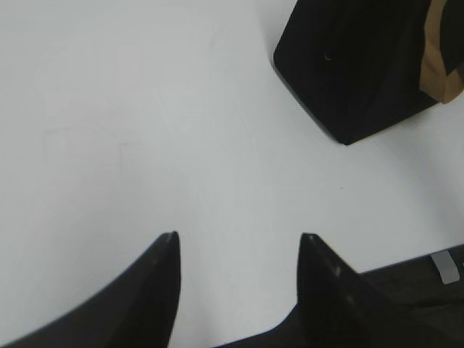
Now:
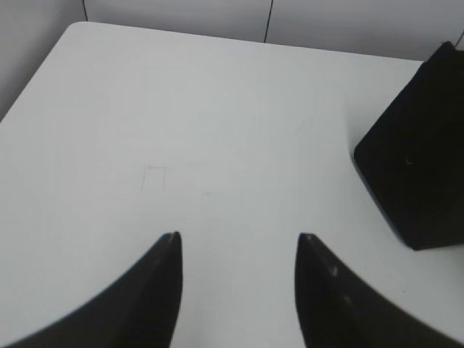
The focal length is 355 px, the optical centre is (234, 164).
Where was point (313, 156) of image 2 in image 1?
[232, 72]
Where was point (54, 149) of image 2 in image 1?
out of view
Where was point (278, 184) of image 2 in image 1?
[201, 114]
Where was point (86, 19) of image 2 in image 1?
out of view
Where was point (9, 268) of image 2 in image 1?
out of view
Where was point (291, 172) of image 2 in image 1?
[212, 97]
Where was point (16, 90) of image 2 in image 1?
out of view
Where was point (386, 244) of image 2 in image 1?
[319, 148]
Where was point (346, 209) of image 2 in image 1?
[276, 123]
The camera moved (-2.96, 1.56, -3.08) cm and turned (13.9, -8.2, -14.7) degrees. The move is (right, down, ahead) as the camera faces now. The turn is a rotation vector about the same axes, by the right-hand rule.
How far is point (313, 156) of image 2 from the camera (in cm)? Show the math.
Same point in image 1: (232, 72)
Lens distortion: small
Without the rotation = (232, 72) rotated by (-13.9, 8.2, 14.7) degrees = (294, 168)
Disparity in x = 294 − 313 = -19 px
Pixels from centre = 294 − 234 = 60 px
Depth = (focal length × move right − pixels from centre × move ahead) ÷ disparity = (355 × (-2.96) − 60 × (-3.08)) ÷ (-19) = (-1050.8 − (-184.8)) ÷ (-19) = -866 ÷ (-19) = 45.6 cm
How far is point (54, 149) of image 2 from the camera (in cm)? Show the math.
Same point in image 1: out of view, so can't triangulate
Depth by eye ≈ 40.8 cm
